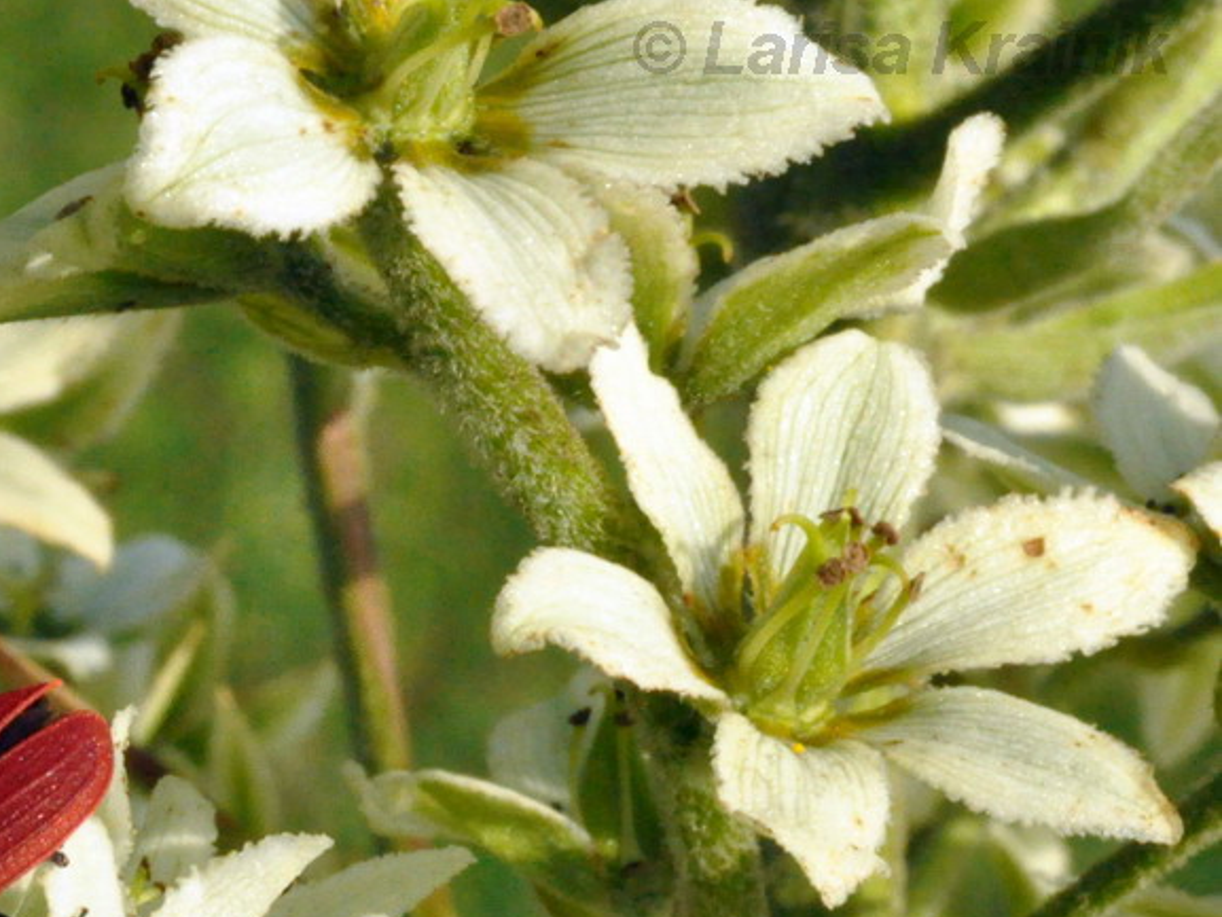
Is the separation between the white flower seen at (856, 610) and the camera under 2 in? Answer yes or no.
No
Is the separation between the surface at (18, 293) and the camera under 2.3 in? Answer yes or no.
No
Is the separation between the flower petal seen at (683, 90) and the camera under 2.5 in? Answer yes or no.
No
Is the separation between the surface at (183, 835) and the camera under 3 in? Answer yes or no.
No
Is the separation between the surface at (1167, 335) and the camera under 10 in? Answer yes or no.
Yes
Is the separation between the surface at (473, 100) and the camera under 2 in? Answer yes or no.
No
